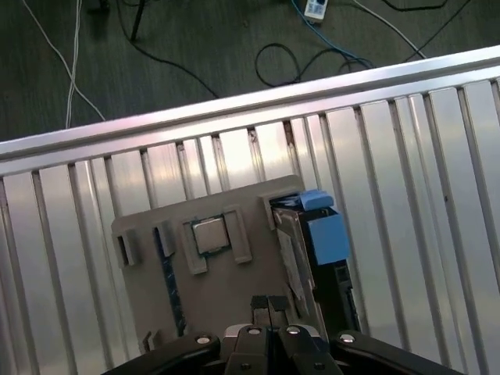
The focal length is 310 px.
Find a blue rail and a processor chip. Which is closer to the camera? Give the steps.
Blue rail: pixel (324, 233), depth ~ 17.9 cm
Processor chip: pixel (209, 233), depth ~ 31.8 cm
Depths: 17.9 < 31.8
Answer: blue rail
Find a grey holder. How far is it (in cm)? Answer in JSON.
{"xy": [226, 297], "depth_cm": 32.6}
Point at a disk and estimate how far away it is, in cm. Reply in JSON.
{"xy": [310, 257], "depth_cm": 18.2}
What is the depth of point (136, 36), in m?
1.185
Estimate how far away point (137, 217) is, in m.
0.328
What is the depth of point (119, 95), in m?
1.183
